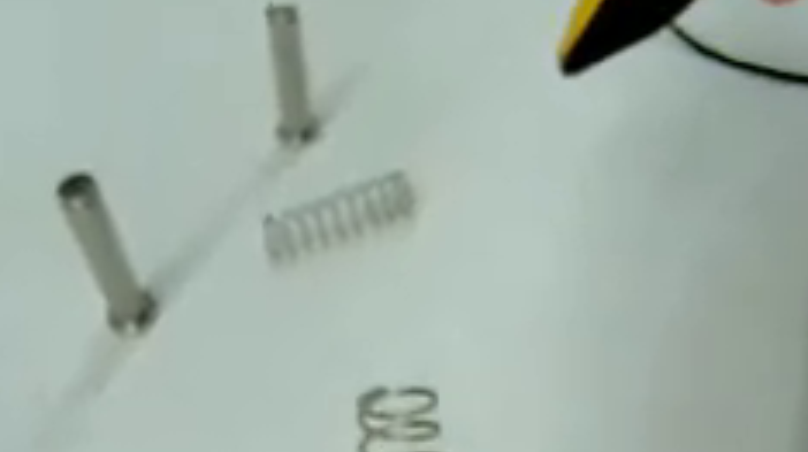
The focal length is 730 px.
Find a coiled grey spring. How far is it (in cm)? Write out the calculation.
Pixel: (371, 208)
Edge pixels: (264, 243), (411, 194)
Apparent span = √((411 - 264)² + (243 - 194)²) = 155 px
True span ≈ 5.3 cm
Depth = focal length · true span / apparent span = 730 · 5.3 / 155 = 25.0 cm
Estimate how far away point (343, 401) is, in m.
0.207
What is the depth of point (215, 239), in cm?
25.1
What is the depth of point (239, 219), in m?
0.258
